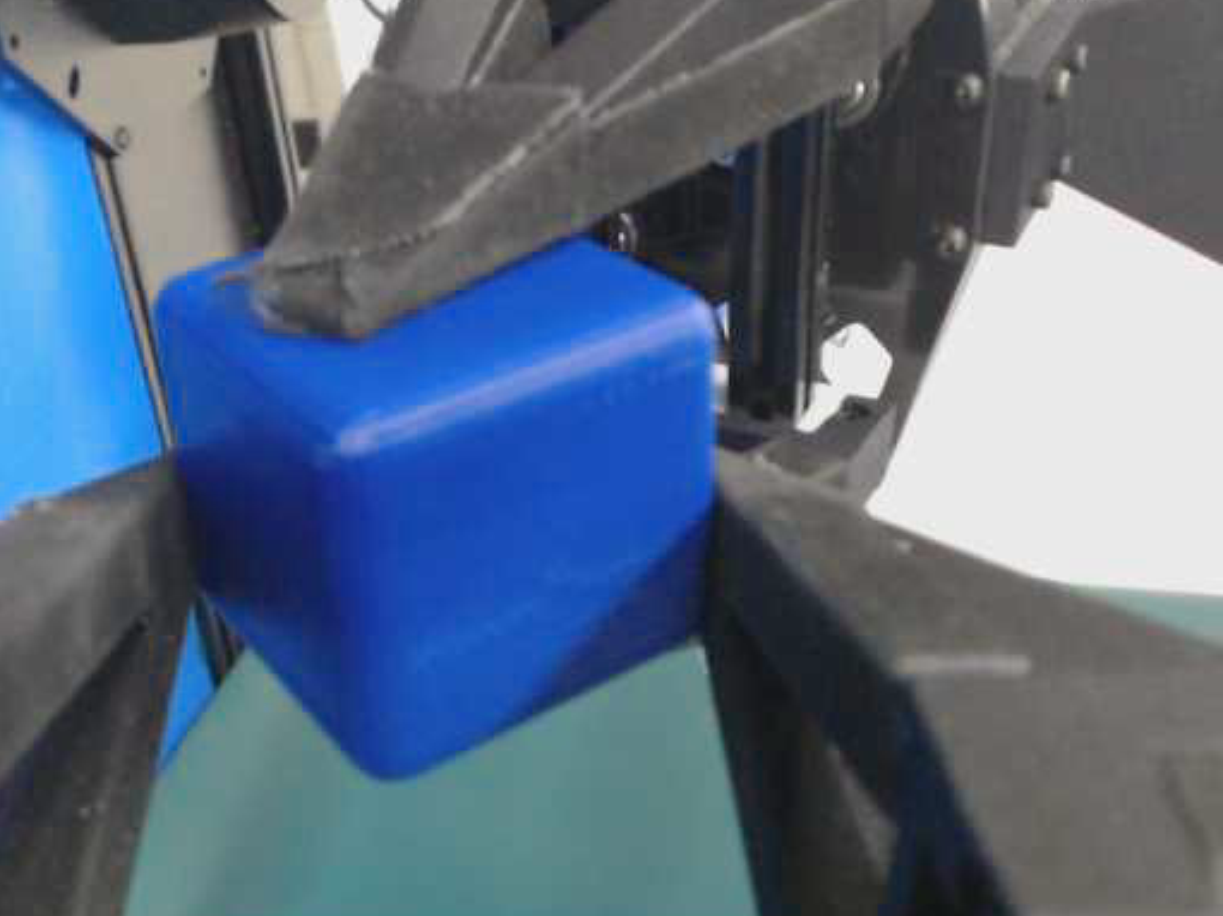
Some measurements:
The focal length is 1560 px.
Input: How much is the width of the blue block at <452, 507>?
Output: Just about 4.8 centimeters.
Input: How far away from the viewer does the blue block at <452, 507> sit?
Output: 12.6 centimeters from the camera.
